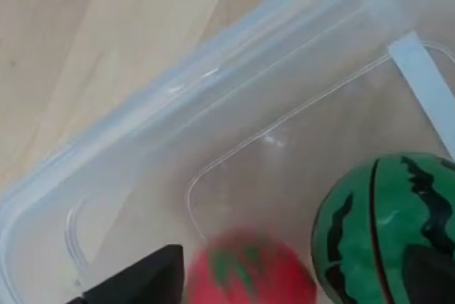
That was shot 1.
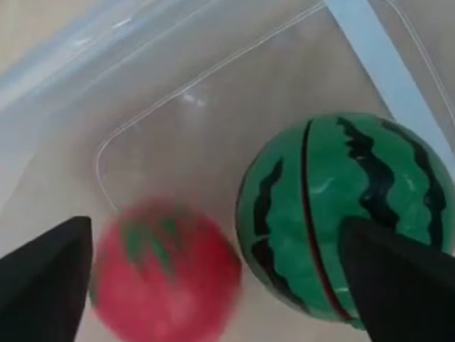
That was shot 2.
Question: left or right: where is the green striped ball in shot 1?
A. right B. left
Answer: A

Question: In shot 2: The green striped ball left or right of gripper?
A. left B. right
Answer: B

